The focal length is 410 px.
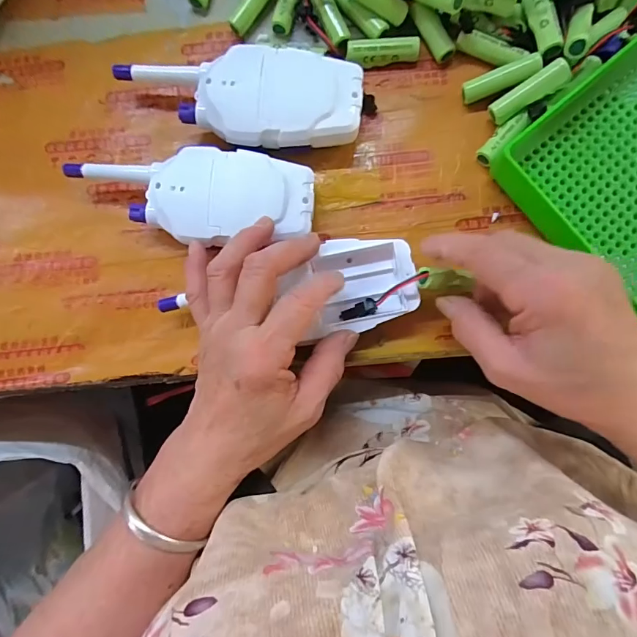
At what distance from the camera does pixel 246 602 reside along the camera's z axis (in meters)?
0.173

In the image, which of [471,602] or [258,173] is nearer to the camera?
[471,602]

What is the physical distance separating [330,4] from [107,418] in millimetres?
425

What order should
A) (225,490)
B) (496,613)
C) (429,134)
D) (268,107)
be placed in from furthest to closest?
(429,134) → (268,107) → (225,490) → (496,613)

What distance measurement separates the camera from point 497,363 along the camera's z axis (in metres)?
0.227

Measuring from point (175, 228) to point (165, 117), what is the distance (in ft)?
0.329

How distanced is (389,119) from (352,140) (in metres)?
0.036

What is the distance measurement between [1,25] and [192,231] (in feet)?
0.763

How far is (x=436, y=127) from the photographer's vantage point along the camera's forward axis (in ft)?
0.977

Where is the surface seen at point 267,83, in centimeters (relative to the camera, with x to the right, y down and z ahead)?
(-3.3, -15.2, 26.8)

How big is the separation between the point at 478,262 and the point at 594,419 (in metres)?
0.099

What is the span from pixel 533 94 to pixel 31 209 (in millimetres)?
365

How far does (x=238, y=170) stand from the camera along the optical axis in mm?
270

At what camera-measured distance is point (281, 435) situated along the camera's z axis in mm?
235

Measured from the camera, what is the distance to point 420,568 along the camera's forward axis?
0.586 ft

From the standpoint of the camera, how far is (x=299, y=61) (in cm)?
26.9

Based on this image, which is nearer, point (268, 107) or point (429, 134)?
point (268, 107)

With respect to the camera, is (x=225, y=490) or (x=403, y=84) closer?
(x=225, y=490)

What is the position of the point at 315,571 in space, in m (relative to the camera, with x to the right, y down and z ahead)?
(-0.001, 0.113, 0.185)

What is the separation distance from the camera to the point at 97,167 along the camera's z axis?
0.937ft

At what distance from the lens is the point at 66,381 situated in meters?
0.301

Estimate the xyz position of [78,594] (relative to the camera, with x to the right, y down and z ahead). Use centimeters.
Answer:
(-14.0, 16.1, 24.1)

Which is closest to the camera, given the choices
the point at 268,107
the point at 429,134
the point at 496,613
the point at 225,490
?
the point at 496,613
